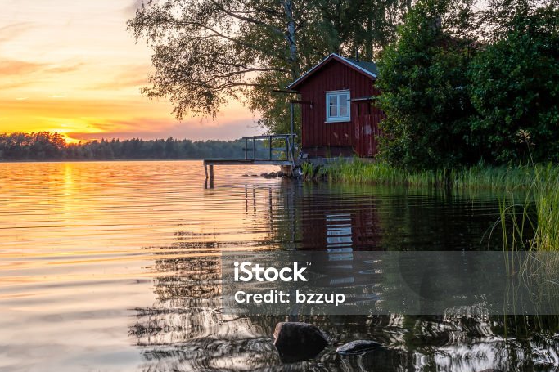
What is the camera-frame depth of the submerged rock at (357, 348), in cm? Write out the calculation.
Opposite edges: (336, 350), (383, 345)
Real size across the view ≈ 29.5 cm
Apparent size = √((383 - 336)² + (350 - 345)²) = 47 px
Focal length ≈ 640 px
Depth = focal length · real size / apparent size = 640 · 29.5 / 47 = 401.7 cm
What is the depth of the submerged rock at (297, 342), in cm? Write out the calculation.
Opposite edges: (273, 341), (328, 342)
Real size across the view ≈ 34.2 cm
Apparent size = √((328 - 273)² + (342 - 341)²) = 55 px
Depth = focal length · real size / apparent size = 640 · 34.2 / 55 = 398.0 cm
